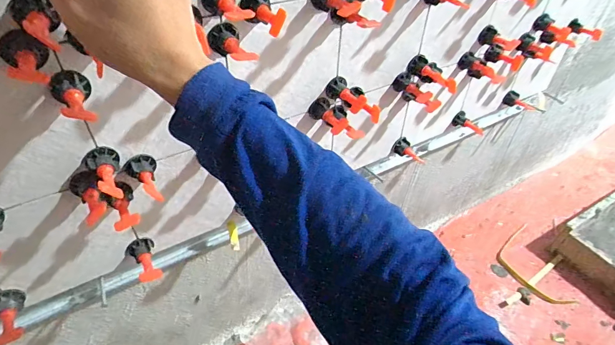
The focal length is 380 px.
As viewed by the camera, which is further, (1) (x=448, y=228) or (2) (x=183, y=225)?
(1) (x=448, y=228)

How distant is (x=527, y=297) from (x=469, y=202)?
29.0 cm

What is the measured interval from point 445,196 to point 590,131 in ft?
2.477

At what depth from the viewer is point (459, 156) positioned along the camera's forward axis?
2.967ft

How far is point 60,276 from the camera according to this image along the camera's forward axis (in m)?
0.463

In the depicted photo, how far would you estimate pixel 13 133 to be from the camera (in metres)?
0.345

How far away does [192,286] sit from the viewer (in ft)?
2.153

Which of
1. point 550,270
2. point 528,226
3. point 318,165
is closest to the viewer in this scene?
point 318,165

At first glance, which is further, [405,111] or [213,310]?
[213,310]

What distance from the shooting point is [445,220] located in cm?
107.9

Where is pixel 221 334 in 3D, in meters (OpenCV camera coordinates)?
(-0.179, 0.338, 0.796)

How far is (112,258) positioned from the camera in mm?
494

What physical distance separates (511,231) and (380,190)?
0.510 m

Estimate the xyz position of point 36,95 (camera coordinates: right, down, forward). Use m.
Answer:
(-0.238, -0.068, 0.335)

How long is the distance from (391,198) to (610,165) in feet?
3.201

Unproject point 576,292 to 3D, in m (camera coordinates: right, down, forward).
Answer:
(0.646, 0.288, 0.915)

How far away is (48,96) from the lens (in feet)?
1.118

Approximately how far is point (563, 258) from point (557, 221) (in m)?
0.162

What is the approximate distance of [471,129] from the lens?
2.722ft

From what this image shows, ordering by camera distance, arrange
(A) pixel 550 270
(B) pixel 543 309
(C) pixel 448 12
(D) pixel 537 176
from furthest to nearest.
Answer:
(D) pixel 537 176 → (A) pixel 550 270 → (B) pixel 543 309 → (C) pixel 448 12

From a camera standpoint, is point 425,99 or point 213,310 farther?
point 213,310

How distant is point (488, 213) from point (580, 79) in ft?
1.407

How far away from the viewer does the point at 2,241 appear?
1.290ft
